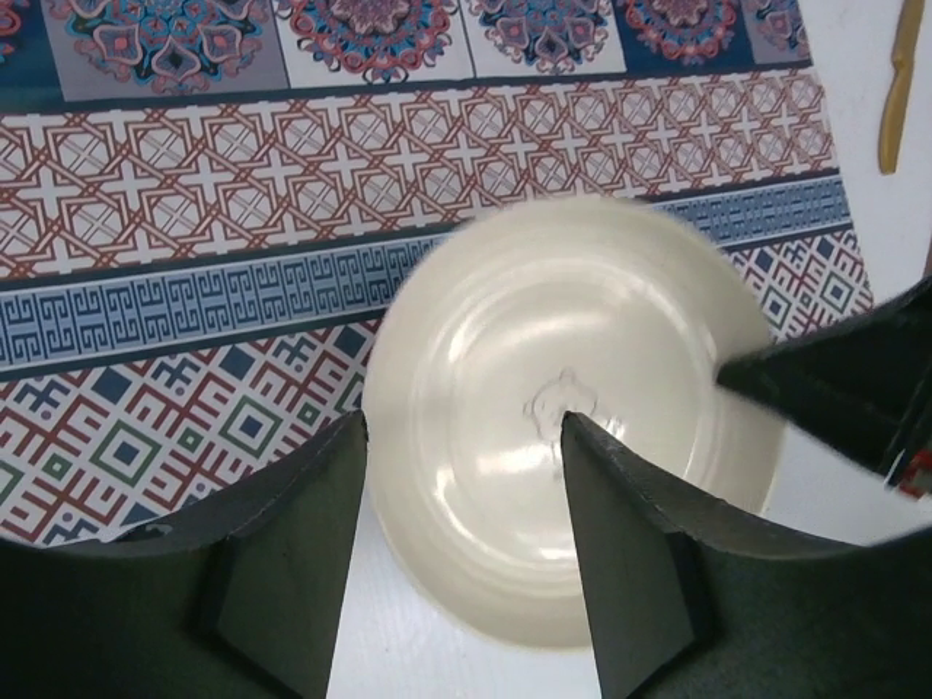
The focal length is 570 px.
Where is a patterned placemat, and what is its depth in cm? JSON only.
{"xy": [208, 254], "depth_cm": 31.0}
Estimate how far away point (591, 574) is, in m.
0.118
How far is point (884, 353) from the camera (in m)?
0.222
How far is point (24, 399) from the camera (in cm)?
27.9
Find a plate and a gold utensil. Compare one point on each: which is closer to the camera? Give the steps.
Plate: at (593, 306), depth: about 26.8 cm
Gold utensil: at (891, 153), depth: about 46.9 cm
Depths: 26.8 < 46.9
Closer to the camera: plate
